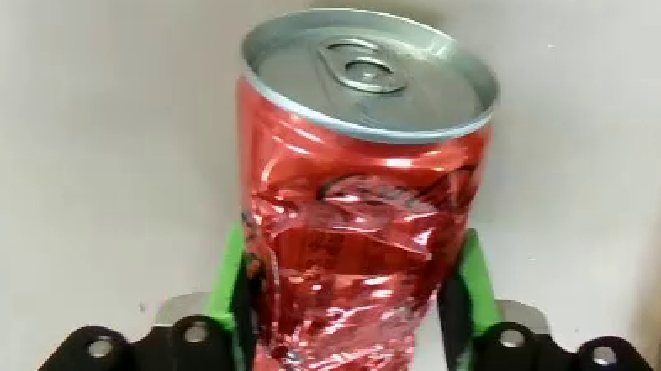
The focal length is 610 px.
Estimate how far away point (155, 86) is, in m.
0.14
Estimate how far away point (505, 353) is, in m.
0.10
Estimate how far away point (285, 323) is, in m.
0.12
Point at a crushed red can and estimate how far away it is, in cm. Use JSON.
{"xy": [364, 205], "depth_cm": 10.6}
